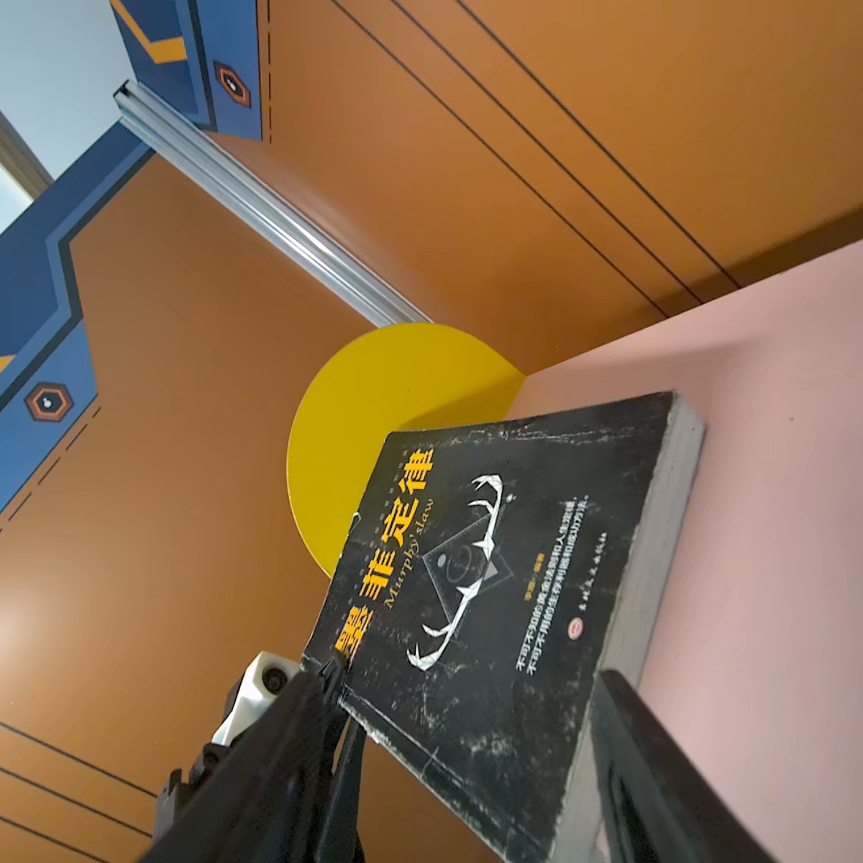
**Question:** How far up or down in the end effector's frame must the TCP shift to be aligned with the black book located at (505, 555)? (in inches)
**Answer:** down by 1.8

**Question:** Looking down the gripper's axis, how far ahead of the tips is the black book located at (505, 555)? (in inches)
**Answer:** 3.5

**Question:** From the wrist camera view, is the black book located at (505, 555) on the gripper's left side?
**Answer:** Nope.

